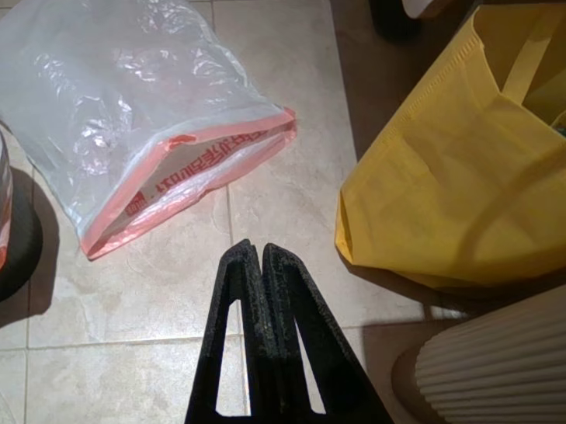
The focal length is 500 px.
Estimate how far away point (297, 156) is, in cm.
80.1
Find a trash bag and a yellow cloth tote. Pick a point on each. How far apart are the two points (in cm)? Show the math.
Trash bag: pixel (123, 97), depth ≈ 72.7 cm
Yellow cloth tote: pixel (482, 202), depth ≈ 51.9 cm
Gap across the image ≈ 45.3 cm
Depth gap = 72.7 - 51.9 = 20.8 cm
Distance = √(gap across the image² + depth gap²) = √(45.3² + 20.8²) = 49.8 cm
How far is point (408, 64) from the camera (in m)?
0.850
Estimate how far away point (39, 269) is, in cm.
74.3
